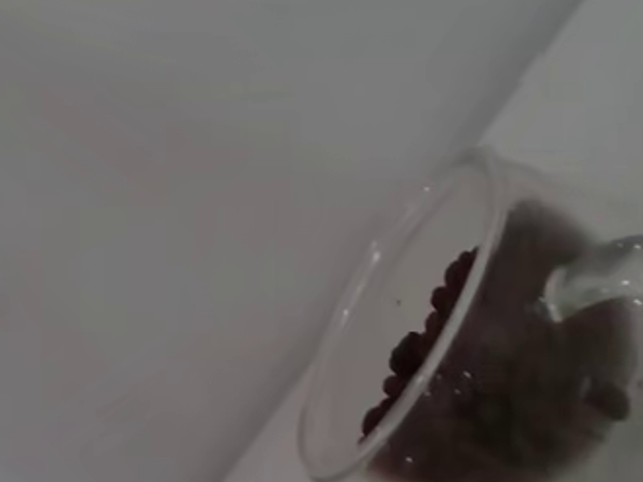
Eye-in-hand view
relative depth the spot at pixel (253, 125) wrt the spot at pixel (567, 125) (mm):
114
farther from lens, the spot at pixel (477, 348) or the spot at pixel (247, 371):
spot at pixel (247, 371)
est. distance the spot at pixel (477, 348) to the spot at pixel (112, 153) (mm):
372
real distance the spot at pixel (253, 125) to the spot at pixel (567, 125) (mm):
171
the spot at pixel (112, 153) depth from viewpoint (mm):
580
